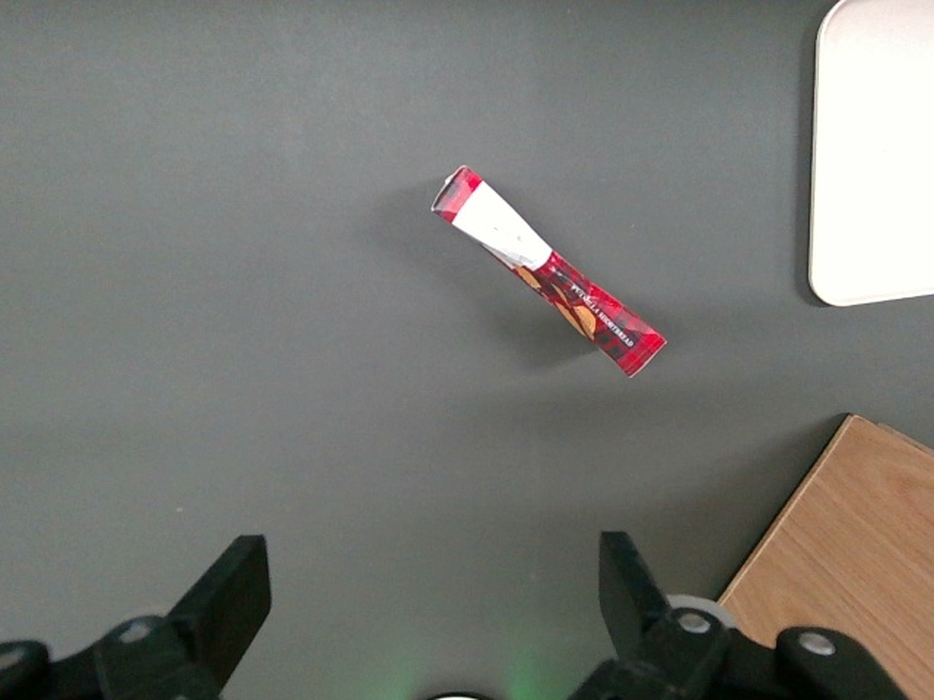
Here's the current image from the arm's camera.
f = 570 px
distance from fingertips to the box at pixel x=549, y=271 ... 294 mm
